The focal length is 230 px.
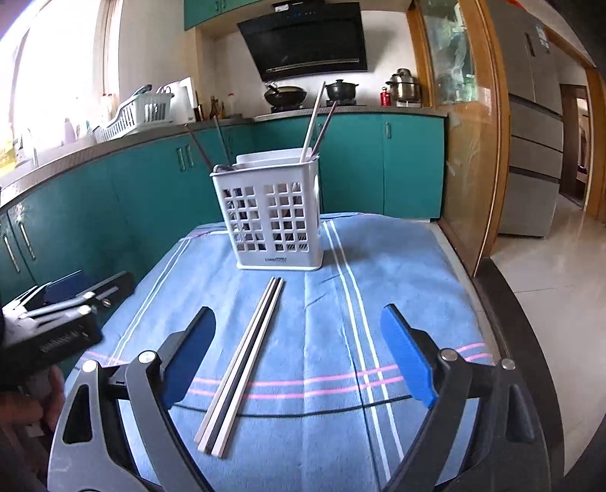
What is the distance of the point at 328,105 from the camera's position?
1.419m

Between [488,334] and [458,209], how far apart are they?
2.512 ft

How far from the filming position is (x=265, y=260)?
352 mm

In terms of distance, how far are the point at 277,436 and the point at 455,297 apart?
258 millimetres

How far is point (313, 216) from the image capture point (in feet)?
1.003

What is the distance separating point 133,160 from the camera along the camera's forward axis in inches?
23.29

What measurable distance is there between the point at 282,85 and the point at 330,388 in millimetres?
2098

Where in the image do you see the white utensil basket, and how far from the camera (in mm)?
(273, 215), 313 mm

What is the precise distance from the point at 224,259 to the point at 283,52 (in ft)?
5.960

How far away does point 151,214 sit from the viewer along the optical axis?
70.1cm

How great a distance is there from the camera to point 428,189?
1357 millimetres

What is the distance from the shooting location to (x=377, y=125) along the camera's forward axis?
123.7 cm

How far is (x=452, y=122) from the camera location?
104.7cm

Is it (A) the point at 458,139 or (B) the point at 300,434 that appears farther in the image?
(A) the point at 458,139

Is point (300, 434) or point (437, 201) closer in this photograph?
point (300, 434)

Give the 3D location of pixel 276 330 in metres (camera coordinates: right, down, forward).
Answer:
(-0.026, 0.096, 0.254)

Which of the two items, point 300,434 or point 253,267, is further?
point 253,267

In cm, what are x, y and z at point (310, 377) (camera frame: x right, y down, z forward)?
(1.0, 12.4, 19.6)
